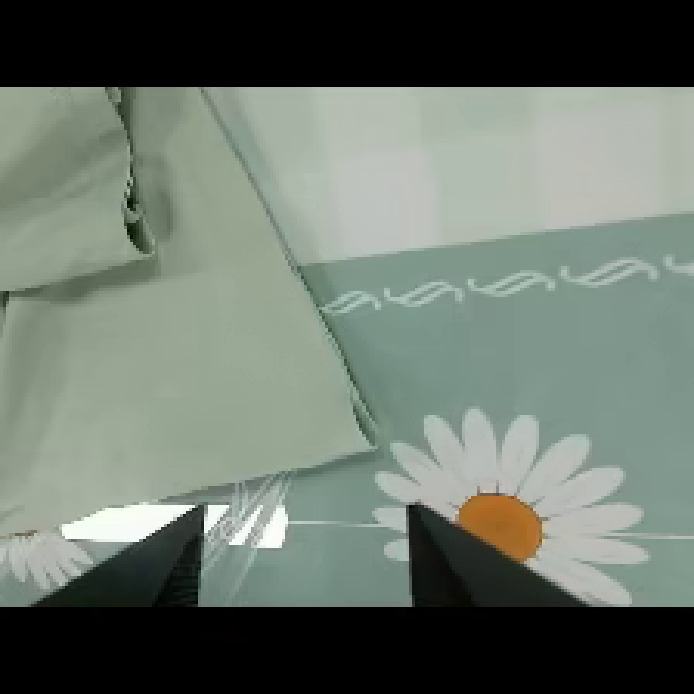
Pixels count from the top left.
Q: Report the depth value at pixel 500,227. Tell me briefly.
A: Looks like 27.2 cm.
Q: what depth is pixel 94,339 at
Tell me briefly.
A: Roughly 38.1 cm.
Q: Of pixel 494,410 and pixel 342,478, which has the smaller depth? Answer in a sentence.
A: Pixel 494,410 sits closer.
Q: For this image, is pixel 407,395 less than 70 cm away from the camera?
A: Yes
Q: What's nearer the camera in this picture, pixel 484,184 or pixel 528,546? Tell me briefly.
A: Closer: pixel 484,184
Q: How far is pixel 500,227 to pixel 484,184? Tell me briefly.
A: About 1.7 cm, straight-line.
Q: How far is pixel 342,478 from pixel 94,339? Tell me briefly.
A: 15.2 cm or so.
